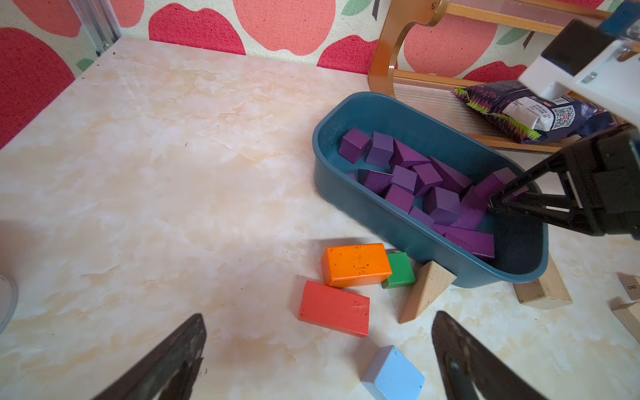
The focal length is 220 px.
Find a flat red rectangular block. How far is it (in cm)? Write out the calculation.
Position in the image: (333, 308)
Edges: (302, 299), (369, 318)
Span in the image = √((369 - 302)² + (318 - 299)²) = 70 px
Actual span ≈ 6.0 cm
Distance from the camera = focal length × actual span / span in the image = 220 × 6.0 / 70 = 18.9 cm
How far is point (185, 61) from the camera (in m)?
0.390
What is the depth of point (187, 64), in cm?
38.7
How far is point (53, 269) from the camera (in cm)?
19.0
